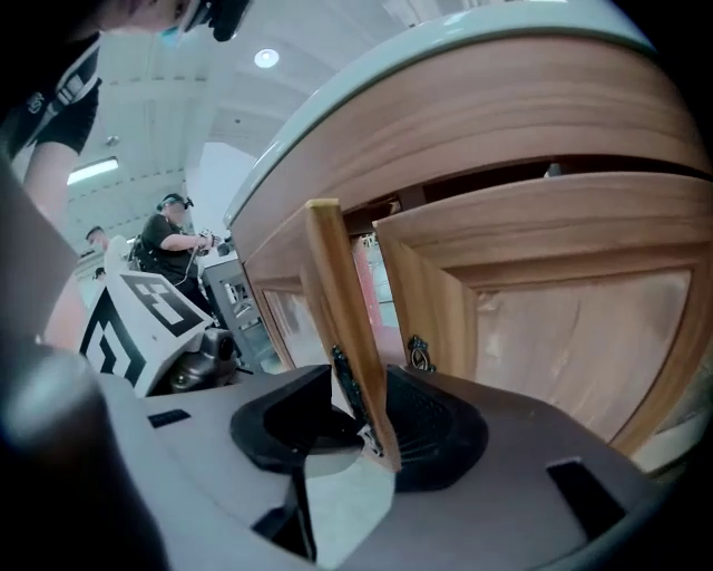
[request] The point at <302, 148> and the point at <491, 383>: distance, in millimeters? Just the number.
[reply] 214
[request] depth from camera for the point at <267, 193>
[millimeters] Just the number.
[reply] 144
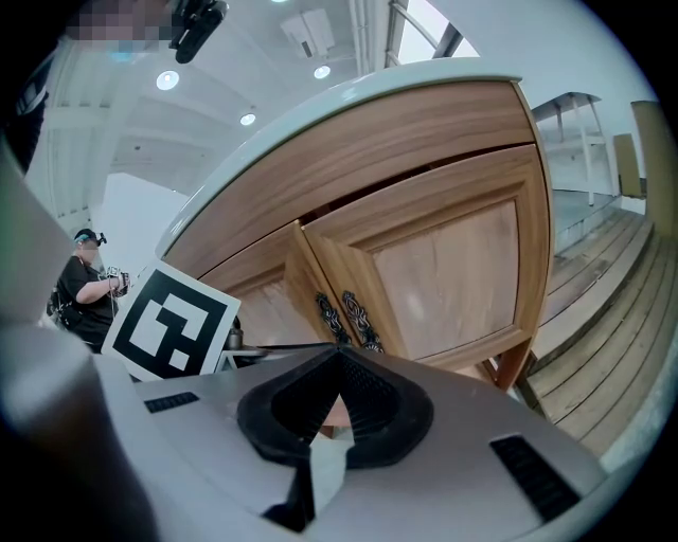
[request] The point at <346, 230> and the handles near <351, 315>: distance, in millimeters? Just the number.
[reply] 94
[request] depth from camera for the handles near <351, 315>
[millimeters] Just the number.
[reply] 174
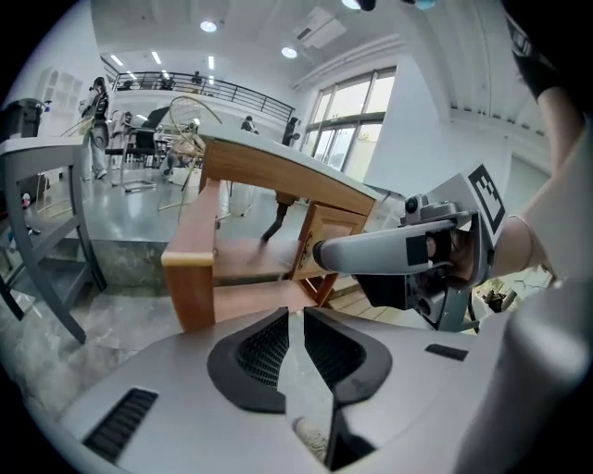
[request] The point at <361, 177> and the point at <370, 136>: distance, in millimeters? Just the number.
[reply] 1005
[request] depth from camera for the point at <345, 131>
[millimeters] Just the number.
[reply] 3048
